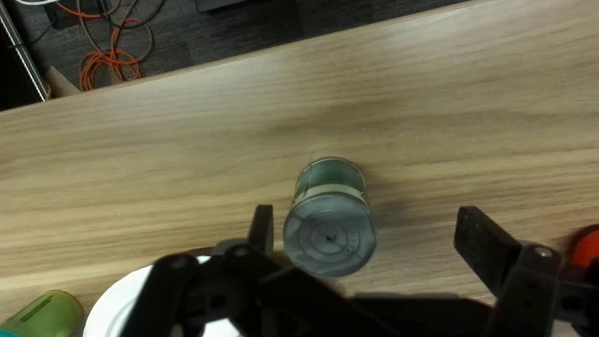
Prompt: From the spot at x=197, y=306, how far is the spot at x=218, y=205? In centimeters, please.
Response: roughly 13.0 centimeters

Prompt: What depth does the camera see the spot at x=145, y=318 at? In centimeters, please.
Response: Maybe 8.5 centimeters.

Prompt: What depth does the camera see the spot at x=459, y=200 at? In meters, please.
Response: 0.217 meters from the camera.

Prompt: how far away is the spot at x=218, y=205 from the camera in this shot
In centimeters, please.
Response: It's 23.4 centimeters away.

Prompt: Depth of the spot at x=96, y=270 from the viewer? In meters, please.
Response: It's roughly 0.260 meters from the lens.

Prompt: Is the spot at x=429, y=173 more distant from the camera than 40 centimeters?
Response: No.

